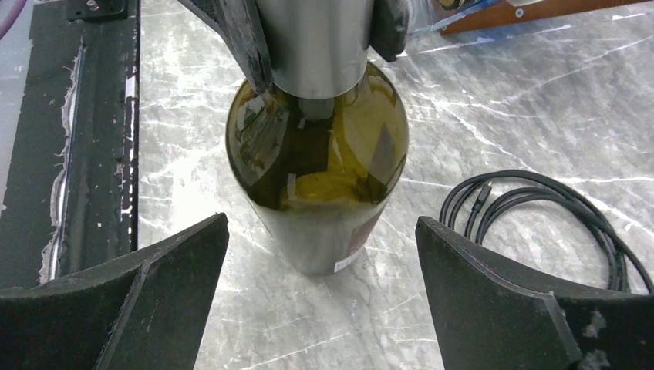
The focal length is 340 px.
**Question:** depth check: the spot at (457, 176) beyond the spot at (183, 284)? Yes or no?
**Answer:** yes

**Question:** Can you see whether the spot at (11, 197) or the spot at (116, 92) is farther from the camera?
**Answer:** the spot at (116, 92)

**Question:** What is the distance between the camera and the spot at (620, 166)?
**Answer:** about 34.3 cm

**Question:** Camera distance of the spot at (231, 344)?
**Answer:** about 26.6 cm

